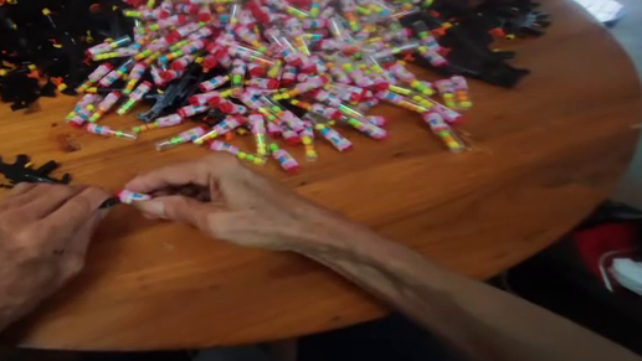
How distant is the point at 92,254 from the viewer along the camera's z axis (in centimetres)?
28.8

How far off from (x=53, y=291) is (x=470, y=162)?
370 mm

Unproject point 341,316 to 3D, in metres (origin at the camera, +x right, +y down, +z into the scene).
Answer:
(0.005, 0.115, 0.320)

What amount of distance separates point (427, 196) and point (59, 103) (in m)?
0.367

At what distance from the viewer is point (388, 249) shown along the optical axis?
0.941ft

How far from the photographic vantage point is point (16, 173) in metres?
0.295

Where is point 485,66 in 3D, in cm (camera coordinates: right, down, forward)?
(16.4, -16.8, 51.9)

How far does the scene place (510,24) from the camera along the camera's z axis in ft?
1.945

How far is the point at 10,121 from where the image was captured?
32.8 centimetres

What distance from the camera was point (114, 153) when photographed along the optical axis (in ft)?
1.126

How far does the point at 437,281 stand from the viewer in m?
0.285

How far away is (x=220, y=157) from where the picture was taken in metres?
0.263

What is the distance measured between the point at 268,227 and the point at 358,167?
0.161m

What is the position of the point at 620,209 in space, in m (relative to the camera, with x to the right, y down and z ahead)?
(0.515, 0.044, 1.132)

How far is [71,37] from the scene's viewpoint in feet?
1.112
